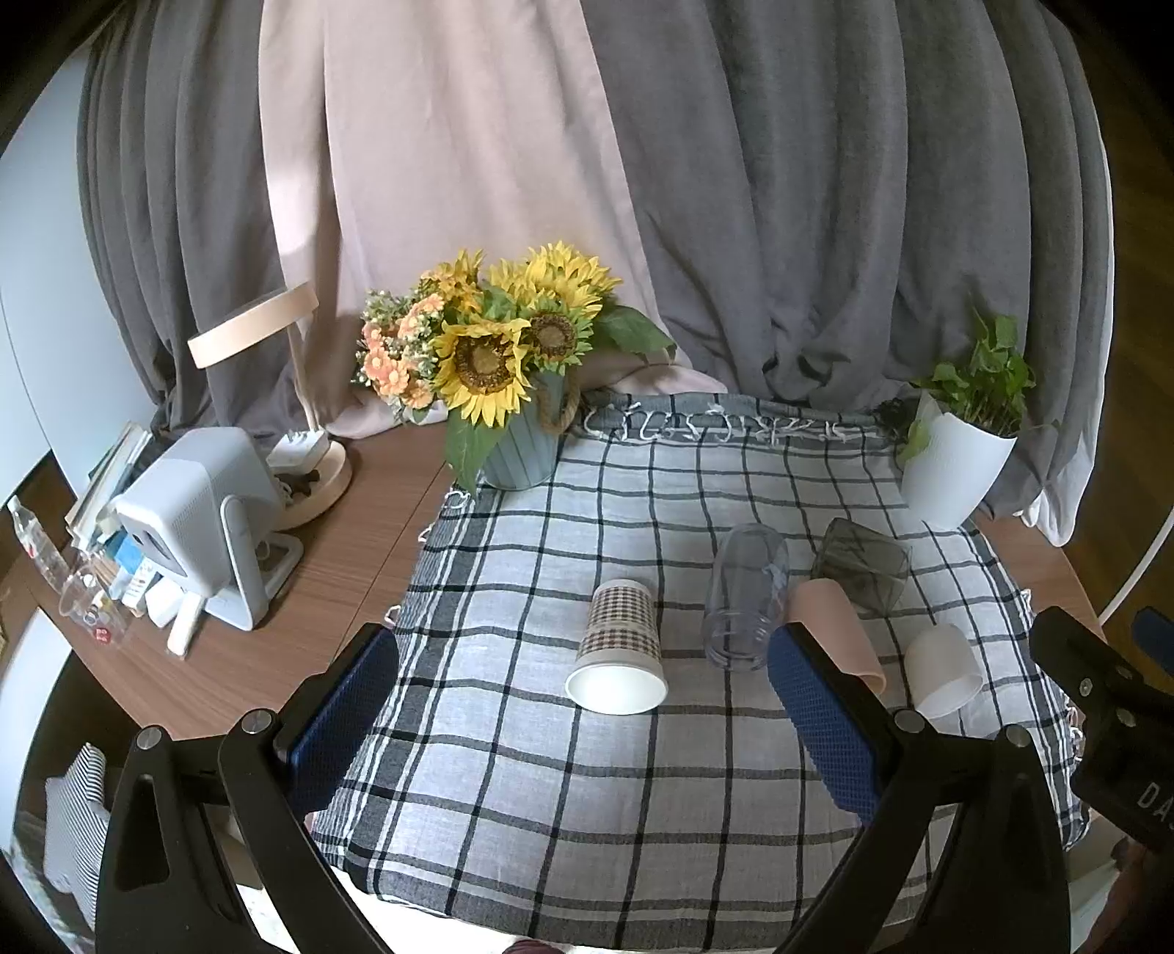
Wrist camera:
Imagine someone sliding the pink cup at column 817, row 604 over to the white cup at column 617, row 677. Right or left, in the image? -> left
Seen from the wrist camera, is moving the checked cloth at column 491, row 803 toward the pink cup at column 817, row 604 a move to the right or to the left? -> right
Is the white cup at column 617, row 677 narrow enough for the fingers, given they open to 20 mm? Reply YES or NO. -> NO
